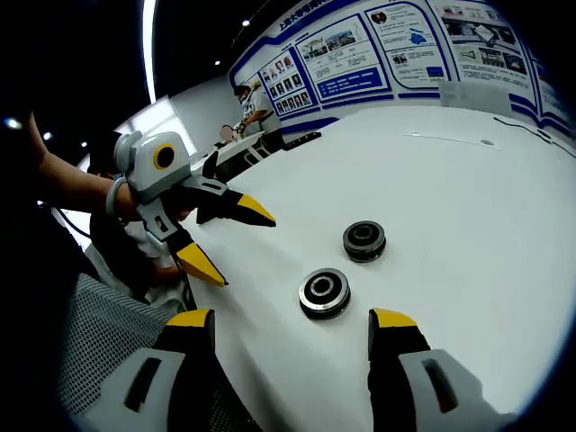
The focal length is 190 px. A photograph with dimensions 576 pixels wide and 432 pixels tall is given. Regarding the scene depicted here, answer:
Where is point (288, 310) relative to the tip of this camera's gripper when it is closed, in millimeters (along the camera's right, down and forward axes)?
(-7, 19, 36)

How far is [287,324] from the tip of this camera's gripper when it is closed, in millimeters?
37

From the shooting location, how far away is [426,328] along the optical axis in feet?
0.322

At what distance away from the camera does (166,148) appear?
6.13 inches

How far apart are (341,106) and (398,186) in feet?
8.540

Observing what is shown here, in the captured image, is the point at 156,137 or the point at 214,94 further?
the point at 214,94

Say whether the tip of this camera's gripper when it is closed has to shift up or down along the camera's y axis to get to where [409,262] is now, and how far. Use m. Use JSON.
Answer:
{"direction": "up", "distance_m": 0.025}

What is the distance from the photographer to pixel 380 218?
0.212 meters

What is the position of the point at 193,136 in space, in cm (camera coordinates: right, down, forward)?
(-229.6, -203.0, 373.6)

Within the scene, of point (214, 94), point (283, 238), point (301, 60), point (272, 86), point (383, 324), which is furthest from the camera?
point (214, 94)

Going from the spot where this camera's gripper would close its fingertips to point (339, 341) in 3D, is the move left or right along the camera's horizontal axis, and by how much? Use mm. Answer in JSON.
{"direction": "right", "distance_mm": 32}

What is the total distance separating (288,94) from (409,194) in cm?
334.7

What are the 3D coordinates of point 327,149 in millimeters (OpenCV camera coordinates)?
(99, -203, 500)

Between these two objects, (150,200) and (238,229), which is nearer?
(150,200)

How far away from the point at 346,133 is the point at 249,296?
0.602 m

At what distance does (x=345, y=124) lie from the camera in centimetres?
73.2

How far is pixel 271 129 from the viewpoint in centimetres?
223.6

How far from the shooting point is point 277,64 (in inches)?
93.96

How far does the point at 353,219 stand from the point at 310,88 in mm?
2960

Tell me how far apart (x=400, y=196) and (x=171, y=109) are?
5001 mm

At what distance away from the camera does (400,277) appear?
0.142 meters

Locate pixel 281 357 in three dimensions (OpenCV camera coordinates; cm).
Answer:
(-0.8, 10.9, 12.6)

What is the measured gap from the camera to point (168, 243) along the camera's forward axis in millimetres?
154

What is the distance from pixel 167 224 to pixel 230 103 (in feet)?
16.141

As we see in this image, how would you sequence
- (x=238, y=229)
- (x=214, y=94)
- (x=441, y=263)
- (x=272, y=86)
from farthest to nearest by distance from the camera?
1. (x=214, y=94)
2. (x=272, y=86)
3. (x=238, y=229)
4. (x=441, y=263)

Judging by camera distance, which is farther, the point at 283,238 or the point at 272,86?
the point at 272,86

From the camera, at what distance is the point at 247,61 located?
2.740m
